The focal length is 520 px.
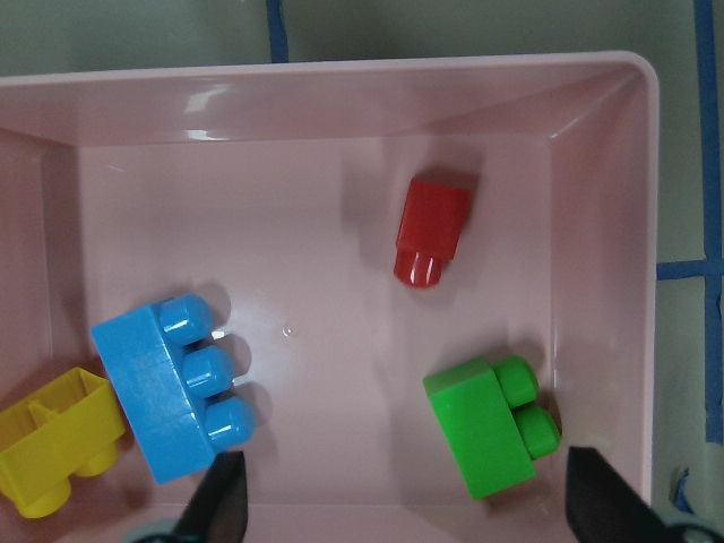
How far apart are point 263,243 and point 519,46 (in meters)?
0.187

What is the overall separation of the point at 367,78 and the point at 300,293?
0.140 metres

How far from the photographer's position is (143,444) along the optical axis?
0.942 ft

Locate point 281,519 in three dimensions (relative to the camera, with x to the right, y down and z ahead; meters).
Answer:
(-0.052, 0.149, 0.309)

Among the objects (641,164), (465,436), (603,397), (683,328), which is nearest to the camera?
(641,164)

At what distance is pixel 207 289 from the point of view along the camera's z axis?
31.3 centimetres

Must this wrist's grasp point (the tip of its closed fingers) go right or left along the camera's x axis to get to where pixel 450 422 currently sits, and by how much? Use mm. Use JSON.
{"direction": "right", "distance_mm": 33}

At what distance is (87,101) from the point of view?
9.17 inches

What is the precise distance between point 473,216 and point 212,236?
15.4 cm

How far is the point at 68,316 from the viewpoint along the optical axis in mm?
317

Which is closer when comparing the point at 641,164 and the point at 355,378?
the point at 641,164

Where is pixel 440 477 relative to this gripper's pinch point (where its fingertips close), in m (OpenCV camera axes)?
(0.033, 0.067, 0.156)

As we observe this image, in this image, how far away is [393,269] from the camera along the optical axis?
0.307 m

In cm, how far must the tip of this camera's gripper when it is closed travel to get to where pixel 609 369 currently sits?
13.1

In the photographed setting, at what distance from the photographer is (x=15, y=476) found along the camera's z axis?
0.259 meters

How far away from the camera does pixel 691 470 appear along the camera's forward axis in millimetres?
311

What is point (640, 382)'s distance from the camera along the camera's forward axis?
21.6 centimetres

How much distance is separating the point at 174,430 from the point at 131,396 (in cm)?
3.0

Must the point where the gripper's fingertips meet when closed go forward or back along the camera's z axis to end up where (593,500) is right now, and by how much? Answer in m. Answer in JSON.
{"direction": "back", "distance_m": 0.032}

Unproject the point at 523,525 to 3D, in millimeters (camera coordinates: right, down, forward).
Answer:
(88, 147, 298)

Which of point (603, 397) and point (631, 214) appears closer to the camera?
point (631, 214)

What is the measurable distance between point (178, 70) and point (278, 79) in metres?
0.039

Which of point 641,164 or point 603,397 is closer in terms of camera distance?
point 641,164

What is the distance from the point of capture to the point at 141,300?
315mm

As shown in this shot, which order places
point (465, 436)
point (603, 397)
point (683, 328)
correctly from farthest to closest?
point (683, 328), point (465, 436), point (603, 397)

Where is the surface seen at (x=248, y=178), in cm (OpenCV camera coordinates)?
(-7.1, -5.3, 30.7)

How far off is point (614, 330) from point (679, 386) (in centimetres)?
11.1
